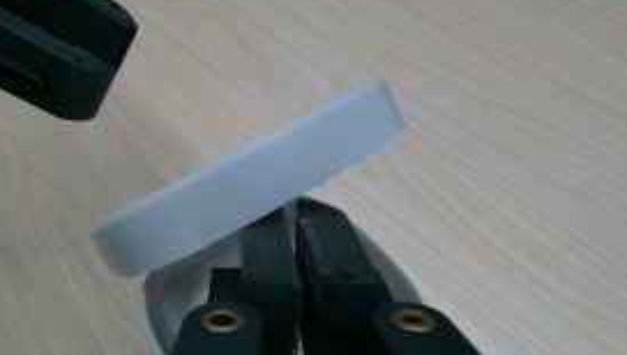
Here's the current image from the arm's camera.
depth of the raised lid at <254, 176> About 9 centimeters.
40 centimeters — is the spot at <121, 58> closer than that to the camera? Yes or no? Yes.
Depth estimate for the spot at <542, 190>, please. About 32 centimeters.
Estimate the true distance between the spot at <416, 127> and the spot at <542, 190>. About 9 centimeters.
